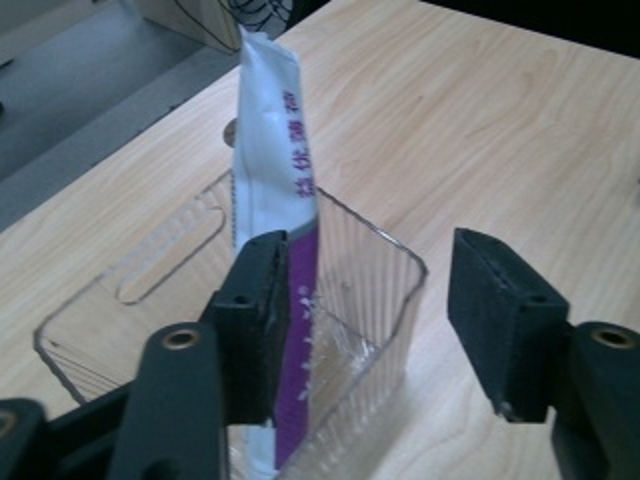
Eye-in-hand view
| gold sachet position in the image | gold sachet not found |
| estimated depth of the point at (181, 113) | 402 millimetres |
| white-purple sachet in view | yes |
